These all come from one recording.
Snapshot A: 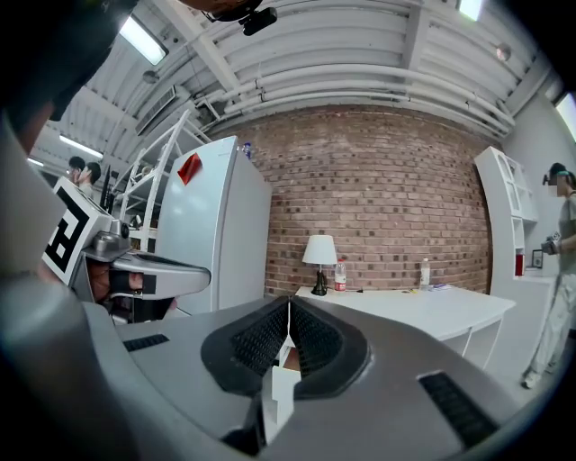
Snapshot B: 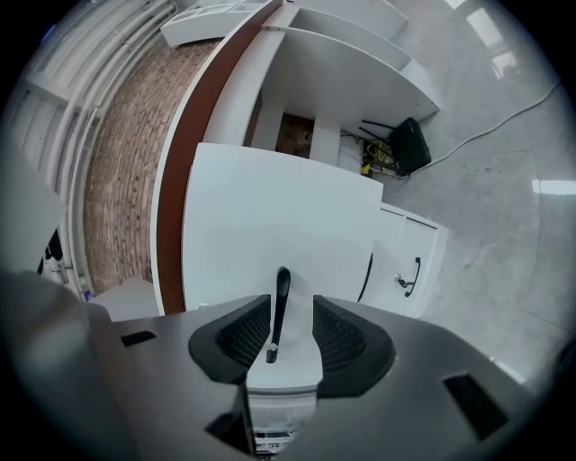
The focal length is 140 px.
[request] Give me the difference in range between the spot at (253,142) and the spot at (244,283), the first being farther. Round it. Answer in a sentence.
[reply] Depth difference is 50 centimetres.
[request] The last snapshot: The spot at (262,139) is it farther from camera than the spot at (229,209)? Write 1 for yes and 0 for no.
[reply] 1
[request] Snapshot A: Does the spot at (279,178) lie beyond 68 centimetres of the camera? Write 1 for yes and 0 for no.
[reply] 1
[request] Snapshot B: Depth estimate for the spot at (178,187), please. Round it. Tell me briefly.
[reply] Looks like 17 centimetres.
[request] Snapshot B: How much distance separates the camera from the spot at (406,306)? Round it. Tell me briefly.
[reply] Roughly 29 centimetres from the viewpoint.
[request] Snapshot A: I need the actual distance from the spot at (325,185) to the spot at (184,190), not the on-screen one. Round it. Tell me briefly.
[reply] Around 93 centimetres, point to point.
